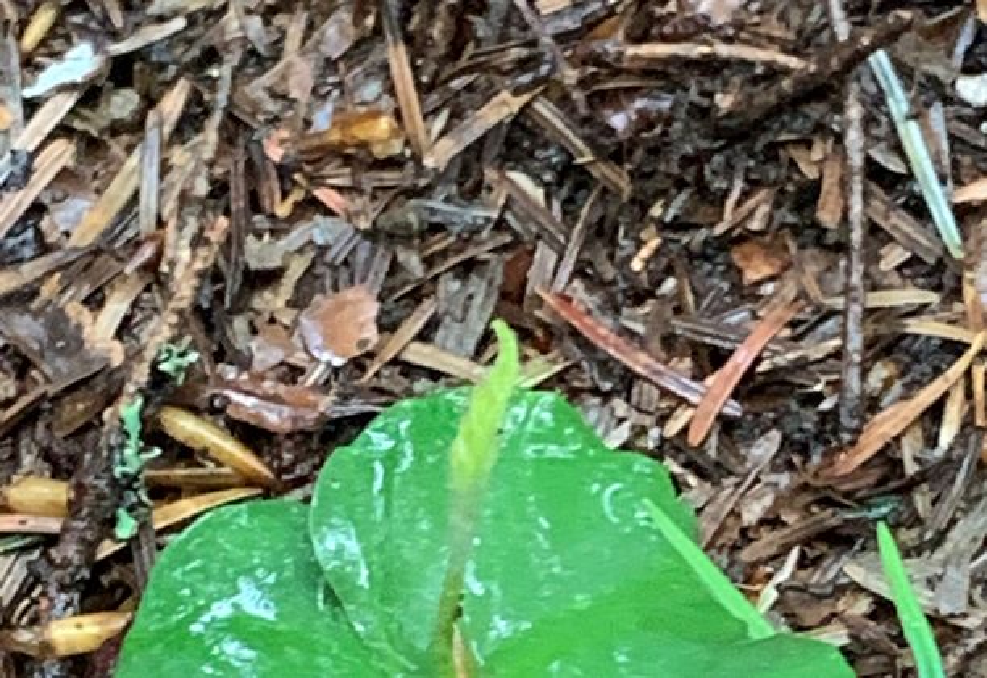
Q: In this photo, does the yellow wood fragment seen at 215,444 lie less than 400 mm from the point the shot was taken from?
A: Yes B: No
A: A
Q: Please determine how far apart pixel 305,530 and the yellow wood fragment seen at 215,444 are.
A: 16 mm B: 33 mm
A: A
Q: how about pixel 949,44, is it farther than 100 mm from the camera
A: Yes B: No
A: A
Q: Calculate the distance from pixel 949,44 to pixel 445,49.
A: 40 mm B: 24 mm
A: A
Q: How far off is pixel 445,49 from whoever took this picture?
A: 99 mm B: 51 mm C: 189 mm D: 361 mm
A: C
